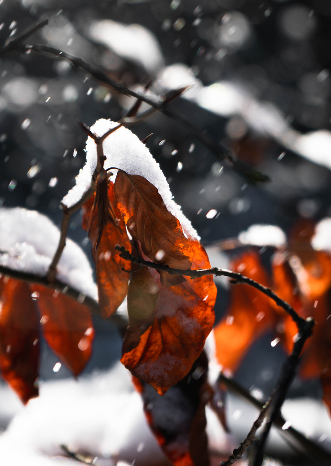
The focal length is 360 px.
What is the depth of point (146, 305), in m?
0.129
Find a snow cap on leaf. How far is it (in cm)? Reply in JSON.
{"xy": [127, 162], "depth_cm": 13.3}
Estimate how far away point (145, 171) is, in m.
0.131
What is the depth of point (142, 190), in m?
0.126
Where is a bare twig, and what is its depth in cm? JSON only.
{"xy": [217, 272], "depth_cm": 12.0}
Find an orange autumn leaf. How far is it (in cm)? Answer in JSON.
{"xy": [168, 325], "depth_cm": 13.4}
